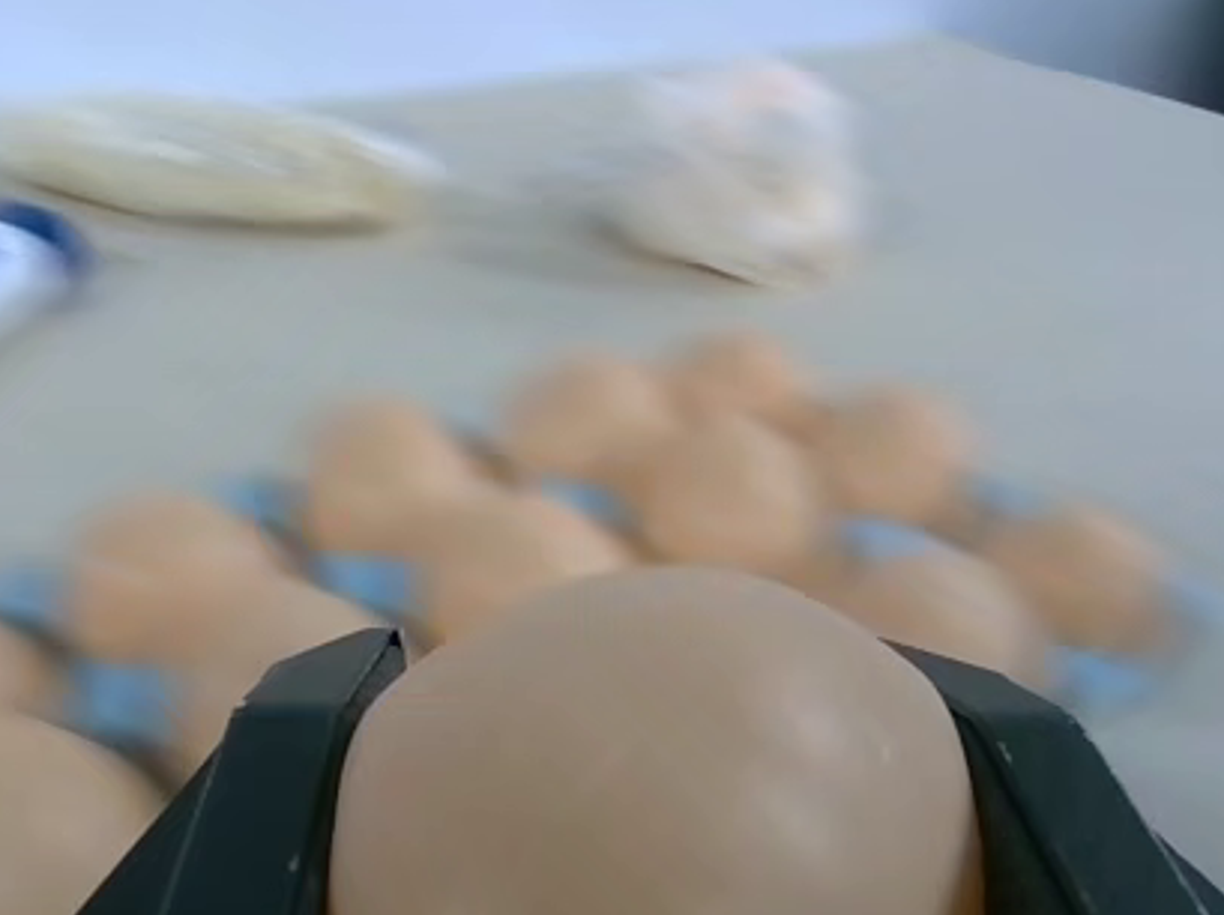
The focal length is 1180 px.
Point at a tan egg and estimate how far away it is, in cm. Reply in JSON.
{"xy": [656, 865], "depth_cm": 6.4}
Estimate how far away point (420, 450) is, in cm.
25.1
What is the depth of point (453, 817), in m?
0.066
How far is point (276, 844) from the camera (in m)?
0.065
